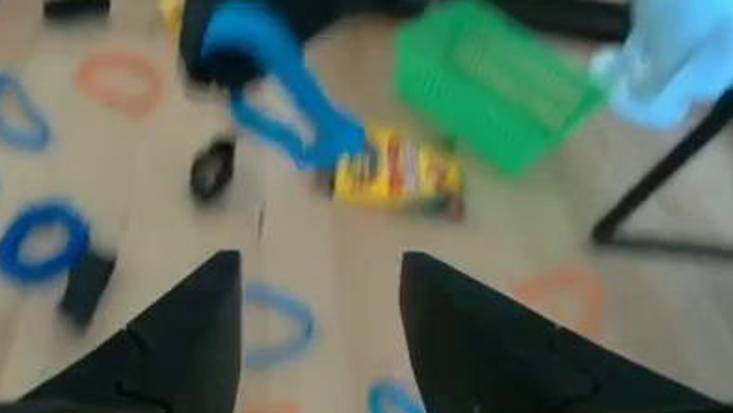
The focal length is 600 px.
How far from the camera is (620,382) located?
0.068 m

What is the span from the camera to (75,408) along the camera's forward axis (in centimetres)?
3.4

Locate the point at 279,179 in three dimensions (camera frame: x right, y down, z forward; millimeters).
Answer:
(-63, -20, 434)

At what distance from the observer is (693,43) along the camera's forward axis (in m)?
0.551

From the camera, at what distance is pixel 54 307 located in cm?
32.2

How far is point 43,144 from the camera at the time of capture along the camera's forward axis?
0.389 m

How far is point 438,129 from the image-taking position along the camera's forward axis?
0.519 m

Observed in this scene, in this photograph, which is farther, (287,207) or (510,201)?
(510,201)

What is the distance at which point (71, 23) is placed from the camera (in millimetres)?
475

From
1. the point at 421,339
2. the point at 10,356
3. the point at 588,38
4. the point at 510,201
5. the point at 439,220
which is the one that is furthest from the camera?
the point at 588,38

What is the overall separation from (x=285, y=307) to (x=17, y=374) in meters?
0.153

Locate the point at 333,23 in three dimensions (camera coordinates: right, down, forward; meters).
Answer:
(-0.008, -0.041, 0.135)

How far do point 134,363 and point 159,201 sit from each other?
0.347 metres

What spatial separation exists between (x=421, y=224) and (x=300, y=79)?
333 mm

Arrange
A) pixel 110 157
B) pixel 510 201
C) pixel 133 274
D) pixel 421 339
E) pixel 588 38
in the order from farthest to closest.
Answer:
pixel 588 38 → pixel 510 201 → pixel 110 157 → pixel 133 274 → pixel 421 339

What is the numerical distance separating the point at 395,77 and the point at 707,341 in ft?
0.964

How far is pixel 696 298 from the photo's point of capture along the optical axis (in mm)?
481

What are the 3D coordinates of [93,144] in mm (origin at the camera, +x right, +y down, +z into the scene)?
(-192, -44, 402)

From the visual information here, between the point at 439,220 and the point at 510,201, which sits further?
the point at 510,201

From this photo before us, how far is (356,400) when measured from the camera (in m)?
0.348

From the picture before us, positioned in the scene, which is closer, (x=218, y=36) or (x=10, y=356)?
(x=218, y=36)

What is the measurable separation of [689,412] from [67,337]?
329mm

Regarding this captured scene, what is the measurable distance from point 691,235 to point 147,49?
0.465 meters
